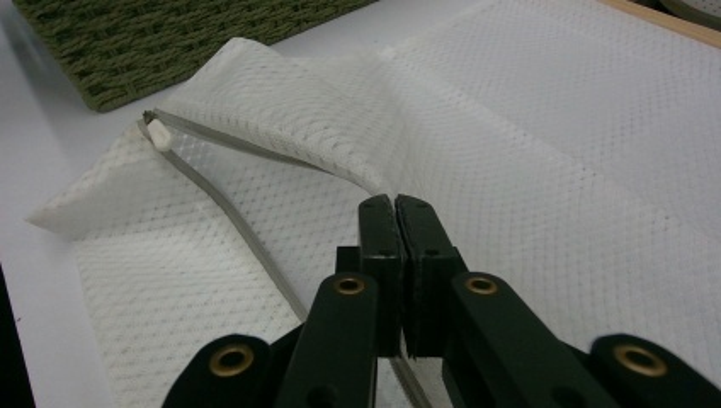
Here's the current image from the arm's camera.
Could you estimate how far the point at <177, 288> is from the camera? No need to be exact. 19 centimeters.
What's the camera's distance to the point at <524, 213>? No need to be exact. 22 centimeters.
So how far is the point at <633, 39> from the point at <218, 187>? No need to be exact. 36 centimeters.
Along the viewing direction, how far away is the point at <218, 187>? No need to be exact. 22 centimeters.
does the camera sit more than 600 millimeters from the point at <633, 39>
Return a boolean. False
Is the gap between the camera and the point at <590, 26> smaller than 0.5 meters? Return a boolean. True
